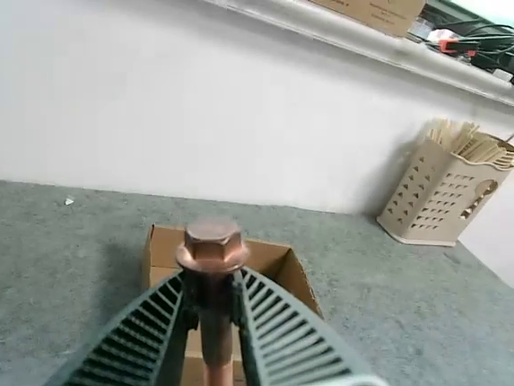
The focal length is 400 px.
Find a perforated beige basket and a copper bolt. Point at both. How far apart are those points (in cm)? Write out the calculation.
Perforated beige basket: pixel (452, 190), depth ≈ 59.8 cm
Copper bolt: pixel (211, 310), depth ≈ 11.4 cm
Gap across the image ≈ 34.2 cm
Depth gap = 59.8 - 11.4 = 48.4 cm
Straight-line distance = √(gap across the image² + depth gap²) = √(34.2² + 48.4²) = 59.3 cm
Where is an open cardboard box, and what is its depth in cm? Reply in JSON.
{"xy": [274, 262], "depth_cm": 44.1}
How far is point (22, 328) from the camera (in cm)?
31.2
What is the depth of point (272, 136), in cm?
54.5
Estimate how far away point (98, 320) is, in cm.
34.2
